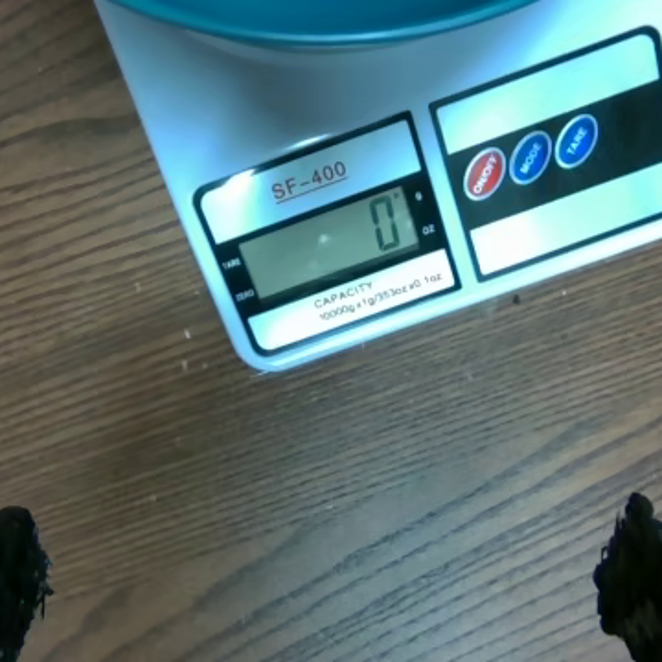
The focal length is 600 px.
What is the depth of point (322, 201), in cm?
17.8
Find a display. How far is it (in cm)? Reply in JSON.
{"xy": [355, 236], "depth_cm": 18.1}
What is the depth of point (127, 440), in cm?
21.0
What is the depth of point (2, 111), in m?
0.19
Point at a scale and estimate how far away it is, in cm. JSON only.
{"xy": [403, 175], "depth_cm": 17.7}
